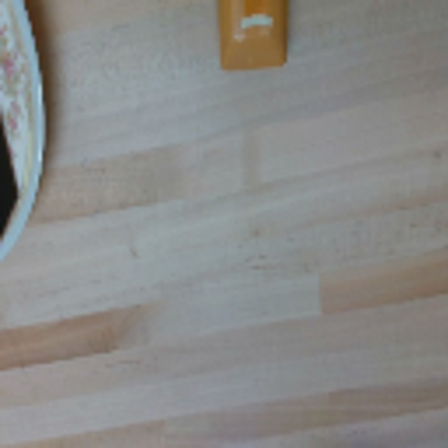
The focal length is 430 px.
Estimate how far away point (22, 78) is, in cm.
31.6
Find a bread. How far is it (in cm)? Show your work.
Pixel: (253, 33)
Endpoints: (222, 35), (285, 35)
Apparent size = 285 - 222 = 63 px
Actual size ≈ 4.3 cm
Distance from the camera = focal length × actual size / apparent size = 430 × 4.3 / 63 = 29.3 cm
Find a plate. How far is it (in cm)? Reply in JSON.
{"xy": [15, 141], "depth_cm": 33.2}
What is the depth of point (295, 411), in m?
0.446
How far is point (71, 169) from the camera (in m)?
0.352
